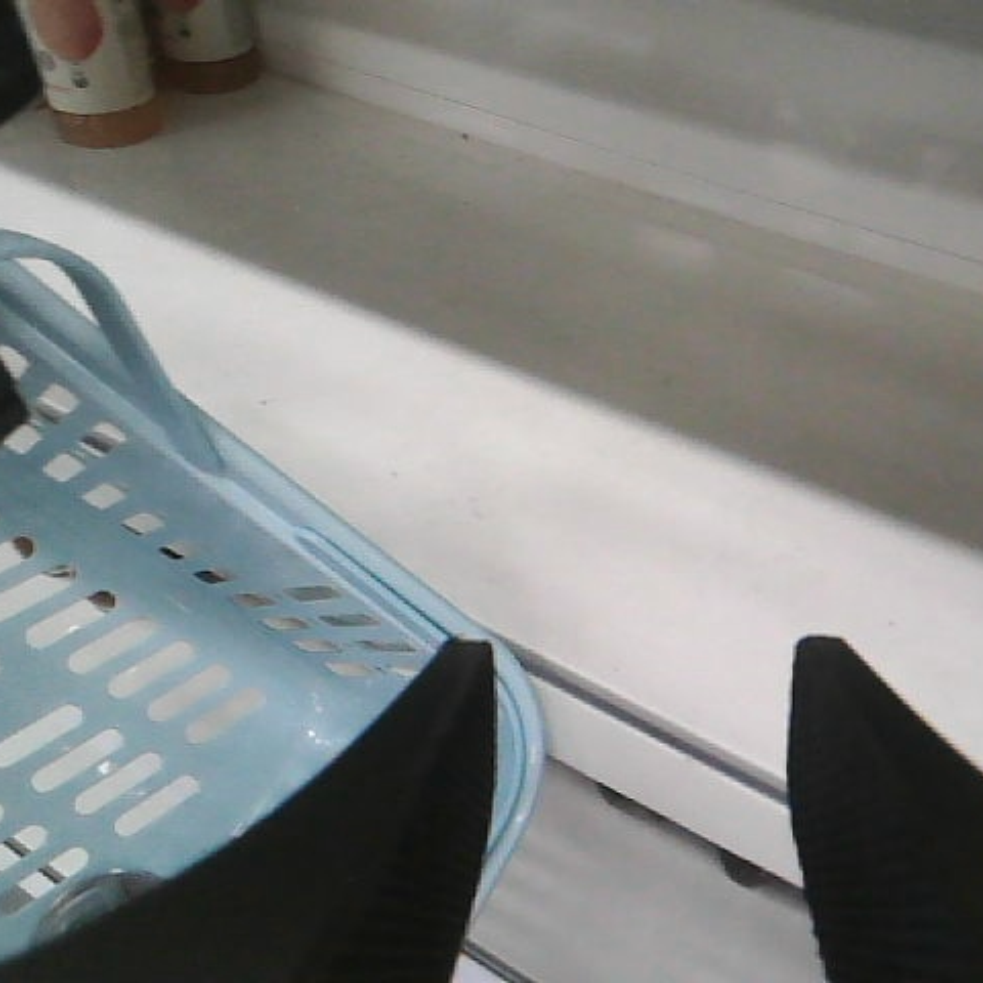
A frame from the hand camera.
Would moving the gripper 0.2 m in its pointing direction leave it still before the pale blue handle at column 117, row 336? No
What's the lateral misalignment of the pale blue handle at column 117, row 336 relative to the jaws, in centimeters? Left 12.7 cm
